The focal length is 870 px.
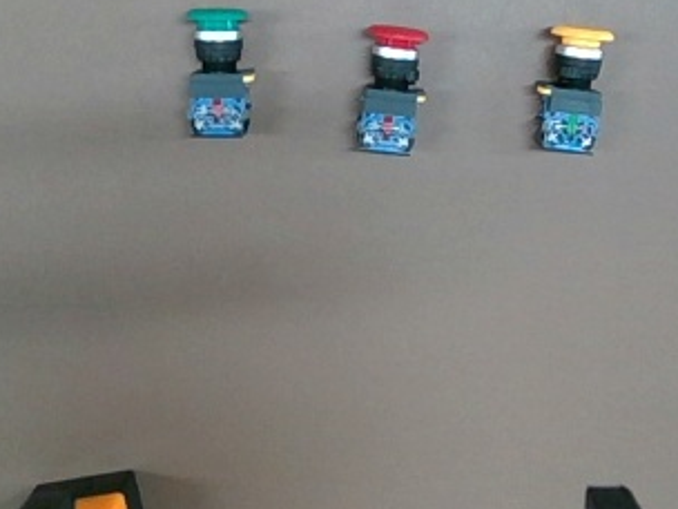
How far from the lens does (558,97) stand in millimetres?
520

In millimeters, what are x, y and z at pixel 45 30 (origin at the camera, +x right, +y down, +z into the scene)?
(-184, -141, 543)

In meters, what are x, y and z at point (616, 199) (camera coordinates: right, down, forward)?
(0.185, -0.036, 0.564)

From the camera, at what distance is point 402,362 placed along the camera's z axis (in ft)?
1.956

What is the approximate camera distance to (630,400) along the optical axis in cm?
60.1

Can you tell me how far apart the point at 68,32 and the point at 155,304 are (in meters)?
0.185

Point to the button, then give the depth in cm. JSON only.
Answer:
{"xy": [217, 72], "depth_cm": 52.5}

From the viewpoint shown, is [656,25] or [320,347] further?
[320,347]

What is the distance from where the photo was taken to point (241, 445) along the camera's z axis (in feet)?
2.015

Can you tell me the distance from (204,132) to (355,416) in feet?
0.727

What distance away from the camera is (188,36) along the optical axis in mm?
543

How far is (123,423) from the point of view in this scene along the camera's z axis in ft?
2.006

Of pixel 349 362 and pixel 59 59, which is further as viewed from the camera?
pixel 349 362

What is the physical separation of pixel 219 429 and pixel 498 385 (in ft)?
0.639

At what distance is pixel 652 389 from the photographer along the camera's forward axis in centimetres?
59.8

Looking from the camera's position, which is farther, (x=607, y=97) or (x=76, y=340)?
(x=76, y=340)

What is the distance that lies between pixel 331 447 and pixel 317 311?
0.327 feet

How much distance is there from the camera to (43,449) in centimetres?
61.8
